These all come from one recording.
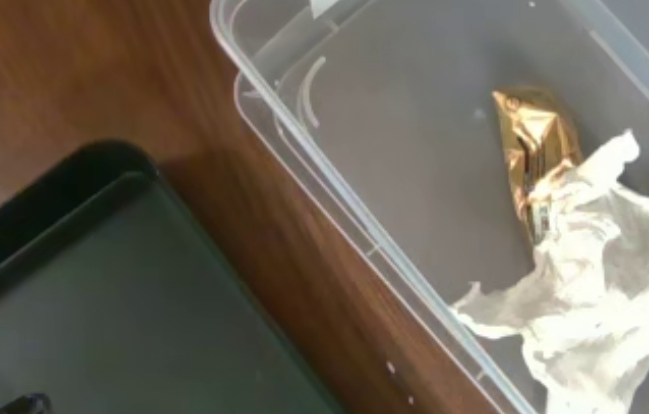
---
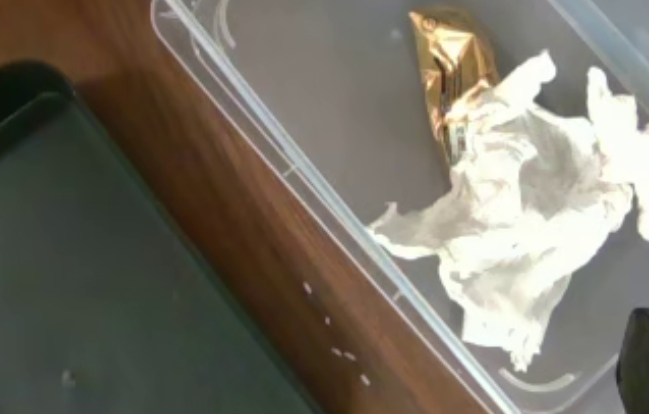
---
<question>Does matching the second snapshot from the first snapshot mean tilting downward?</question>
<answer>Yes</answer>
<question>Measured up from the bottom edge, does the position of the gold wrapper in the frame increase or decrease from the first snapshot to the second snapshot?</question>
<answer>Increase</answer>
